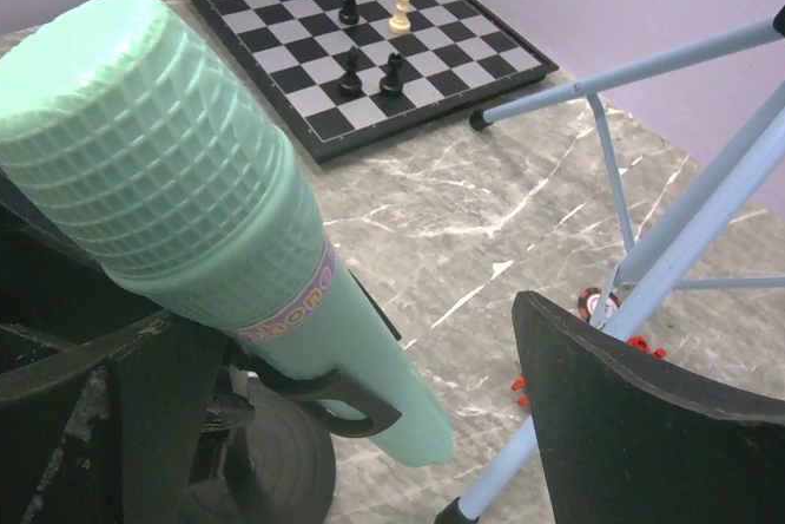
Placing a thin print of this photo face down on a lightbox and looking down through the paper, which side would the mint-green toy microphone appear on: left or right?

right

To hide the mint-green toy microphone, which half of the photo should you cover, the left or right?

left

